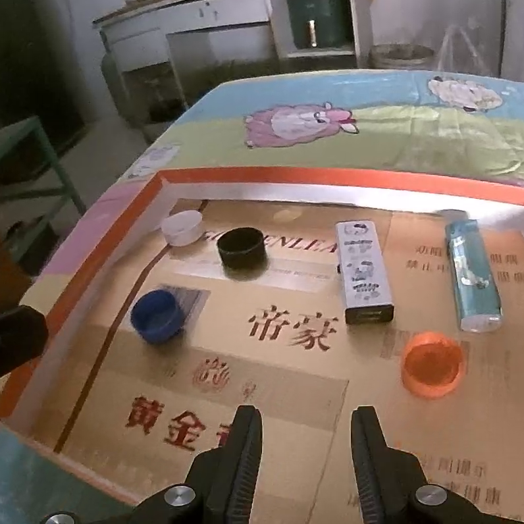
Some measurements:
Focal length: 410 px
(1) In terms of depth, which comes first from the camera: the blue cap at column 157, row 317 or the orange cap at column 432, row 359?
Solution: the orange cap
(2) Can the hand, opened 5 cm, get around the orange cap at column 432, row 359? Return a boolean.
Solution: true
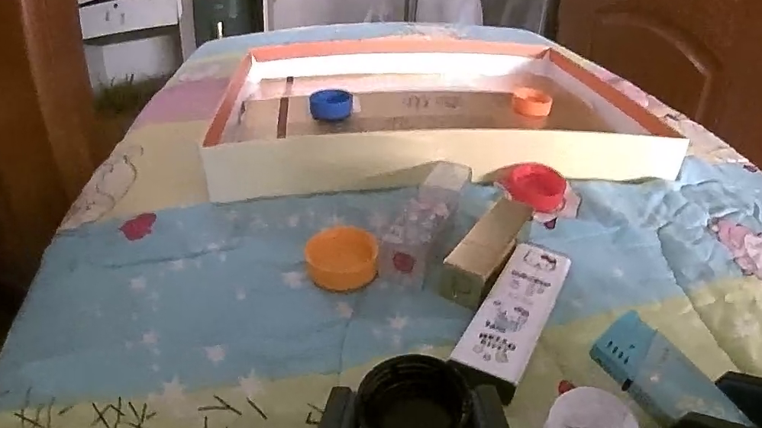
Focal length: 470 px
(3) In terms of depth, which comes first from the camera: the orange cap at column 342, row 257 or the blue cap at column 329, row 105?
Solution: the orange cap
